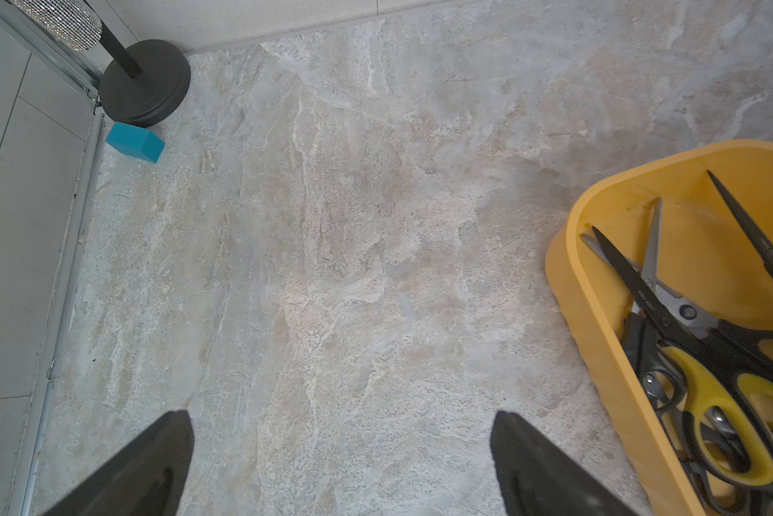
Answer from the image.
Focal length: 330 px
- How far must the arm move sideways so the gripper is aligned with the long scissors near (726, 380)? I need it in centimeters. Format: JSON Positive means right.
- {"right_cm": 25.4}
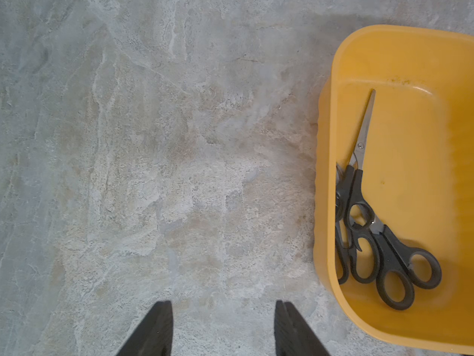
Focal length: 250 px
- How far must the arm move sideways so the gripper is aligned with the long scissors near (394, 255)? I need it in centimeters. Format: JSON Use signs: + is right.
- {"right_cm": 16.1}
